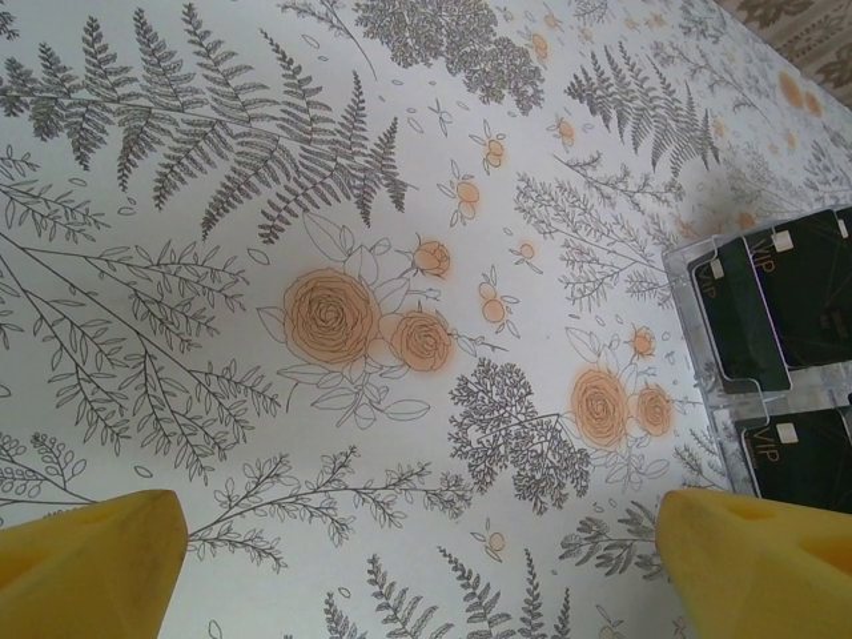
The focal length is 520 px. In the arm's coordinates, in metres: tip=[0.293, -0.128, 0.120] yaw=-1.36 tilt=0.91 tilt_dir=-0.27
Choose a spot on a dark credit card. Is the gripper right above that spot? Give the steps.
Dark credit card: at (796, 453)
Going straight down, the gripper lands at: (285, 503)
Error right in the image ≈ 0.276 m
Error up in the image ≈ 0.021 m
Image right, in the arm's axes = (cos(yaw), sin(yaw)) = (cos(-1.36), sin(-1.36)) = (0.209, -0.978)
Image up, in the arm's axes = (-sin(yaw), cos(yaw)) = (0.978, 0.209)
Move = error right × image right + error up × image up = 0.276 × (0.209, -0.978) + 0.021 × (0.978, 0.209) = (0.078, -0.266) m
New position = tip + move = (0.293, -0.128) + (0.078, -0.266) = (0.371, -0.394) m
Distance to move = √(0.078² + (-0.266)²) = 0.277 m
Lined up (within 0.02 m)? 0.277 ≥ 0.02, so no
